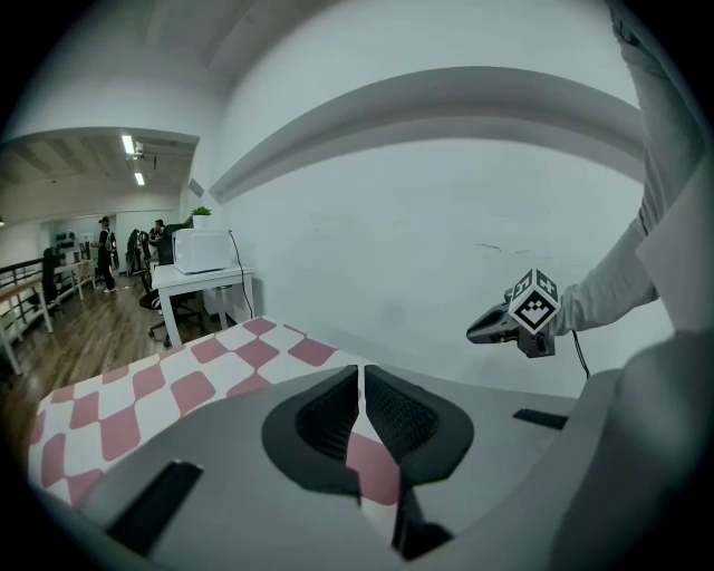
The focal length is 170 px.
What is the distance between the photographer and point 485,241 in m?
0.41

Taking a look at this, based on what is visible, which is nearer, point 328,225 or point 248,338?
point 248,338

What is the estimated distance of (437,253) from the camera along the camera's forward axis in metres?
0.49

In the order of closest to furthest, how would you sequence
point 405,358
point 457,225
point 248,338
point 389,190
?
point 248,338, point 457,225, point 389,190, point 405,358

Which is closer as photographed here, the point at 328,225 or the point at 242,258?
the point at 328,225

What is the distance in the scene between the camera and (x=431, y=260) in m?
0.51

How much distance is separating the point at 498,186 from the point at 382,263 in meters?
0.45

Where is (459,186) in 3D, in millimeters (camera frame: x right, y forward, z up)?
(303, 419, 296)

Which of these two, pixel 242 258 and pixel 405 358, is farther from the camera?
pixel 242 258

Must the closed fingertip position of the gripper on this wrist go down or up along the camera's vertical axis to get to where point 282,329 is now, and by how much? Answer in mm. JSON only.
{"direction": "down", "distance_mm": 54}

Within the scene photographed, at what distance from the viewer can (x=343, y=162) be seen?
60.6cm

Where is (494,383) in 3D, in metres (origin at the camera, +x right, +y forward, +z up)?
(0.467, 0.432, -0.335)

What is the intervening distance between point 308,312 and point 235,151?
1.23m

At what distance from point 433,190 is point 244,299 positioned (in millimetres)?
1541

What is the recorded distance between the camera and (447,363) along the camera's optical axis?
51.8 cm

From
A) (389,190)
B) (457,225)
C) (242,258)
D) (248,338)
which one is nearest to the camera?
(248,338)

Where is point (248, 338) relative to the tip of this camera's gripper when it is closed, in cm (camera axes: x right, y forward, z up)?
(-25.0, 21.5, -6.5)

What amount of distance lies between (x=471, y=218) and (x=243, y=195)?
59.13 inches

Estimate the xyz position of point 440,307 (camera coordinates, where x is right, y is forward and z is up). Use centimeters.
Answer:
(26.6, 51.0, -7.2)

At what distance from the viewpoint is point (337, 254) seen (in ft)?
2.28

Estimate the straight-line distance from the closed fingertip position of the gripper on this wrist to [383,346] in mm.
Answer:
580

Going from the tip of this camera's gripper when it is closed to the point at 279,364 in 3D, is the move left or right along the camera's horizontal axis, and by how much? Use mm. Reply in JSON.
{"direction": "left", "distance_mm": 146}

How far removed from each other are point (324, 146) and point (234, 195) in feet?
3.59

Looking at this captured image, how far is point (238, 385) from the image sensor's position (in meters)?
0.20

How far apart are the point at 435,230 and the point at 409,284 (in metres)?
0.20

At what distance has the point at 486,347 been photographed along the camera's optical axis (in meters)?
0.44

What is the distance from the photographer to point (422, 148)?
0.45 m
